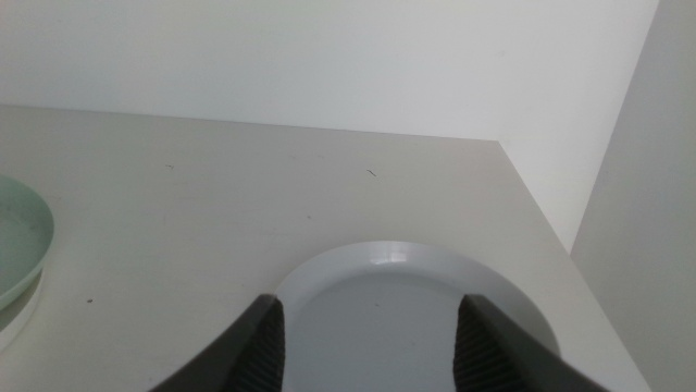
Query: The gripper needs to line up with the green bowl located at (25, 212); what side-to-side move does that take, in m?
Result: left 0.262
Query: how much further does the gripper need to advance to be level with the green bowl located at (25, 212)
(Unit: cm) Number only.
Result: 25.9
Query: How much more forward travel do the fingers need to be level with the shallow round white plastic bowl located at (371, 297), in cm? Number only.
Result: 21.1
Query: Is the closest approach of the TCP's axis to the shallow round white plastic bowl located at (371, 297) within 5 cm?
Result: no
